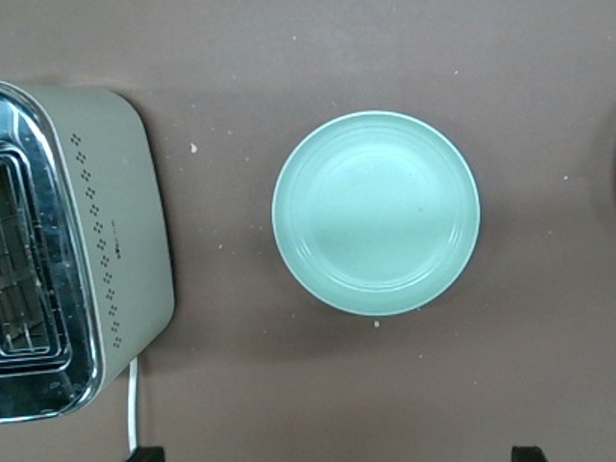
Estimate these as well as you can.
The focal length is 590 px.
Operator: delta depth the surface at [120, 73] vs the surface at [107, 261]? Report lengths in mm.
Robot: Approximately 115 mm.
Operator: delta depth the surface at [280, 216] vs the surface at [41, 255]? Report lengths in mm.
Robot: Approximately 142 mm.
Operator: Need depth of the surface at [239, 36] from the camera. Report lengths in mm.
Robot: Roughly 566 mm.
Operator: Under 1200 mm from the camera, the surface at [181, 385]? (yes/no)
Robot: Yes.
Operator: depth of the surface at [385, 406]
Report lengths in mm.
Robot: It's 623 mm away.
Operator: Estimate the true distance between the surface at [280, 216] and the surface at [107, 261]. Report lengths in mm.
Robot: roughly 169 mm
